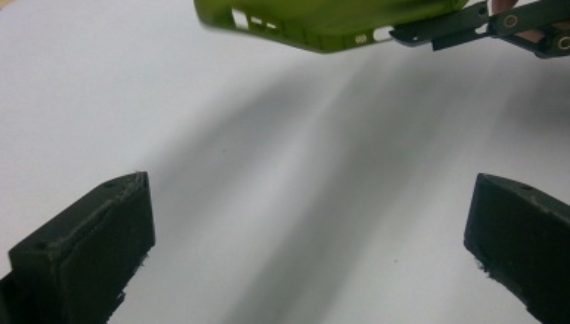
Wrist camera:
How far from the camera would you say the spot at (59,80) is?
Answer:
About 0.24 m.
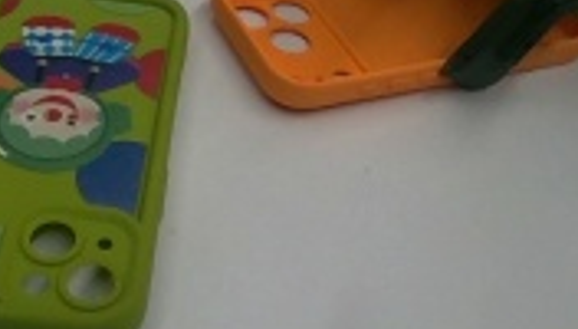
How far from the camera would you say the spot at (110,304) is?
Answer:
About 0.18 m.
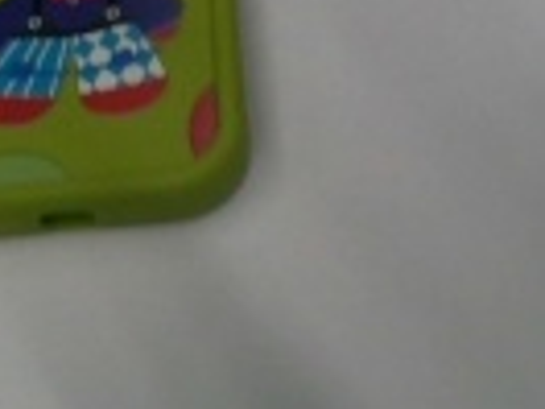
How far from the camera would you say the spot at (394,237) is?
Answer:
About 0.18 m.
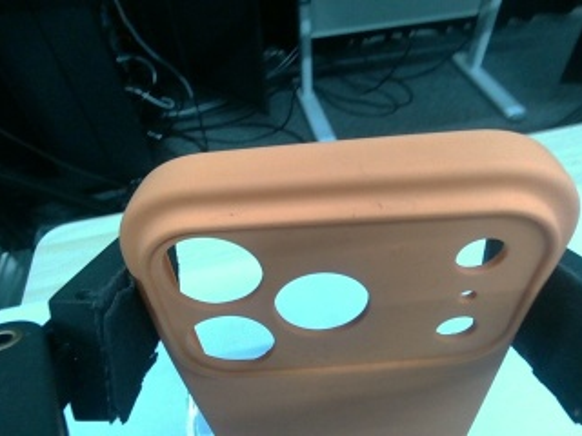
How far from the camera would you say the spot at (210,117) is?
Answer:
About 1.61 m.
